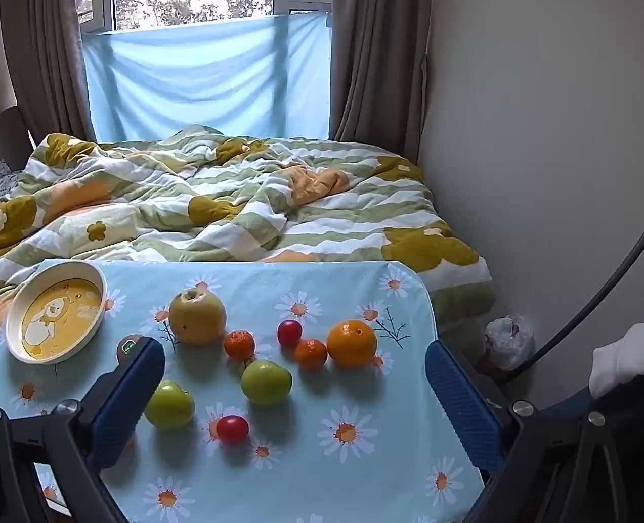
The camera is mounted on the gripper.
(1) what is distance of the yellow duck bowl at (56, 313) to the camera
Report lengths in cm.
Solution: 34.2 centimeters
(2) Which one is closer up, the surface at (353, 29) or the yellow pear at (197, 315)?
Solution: the yellow pear at (197, 315)
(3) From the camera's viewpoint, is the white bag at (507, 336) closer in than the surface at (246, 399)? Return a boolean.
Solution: false
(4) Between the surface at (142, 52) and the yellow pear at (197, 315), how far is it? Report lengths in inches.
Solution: 60.5 inches
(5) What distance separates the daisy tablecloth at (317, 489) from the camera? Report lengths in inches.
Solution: 9.7 inches
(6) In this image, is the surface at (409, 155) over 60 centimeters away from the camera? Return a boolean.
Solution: true
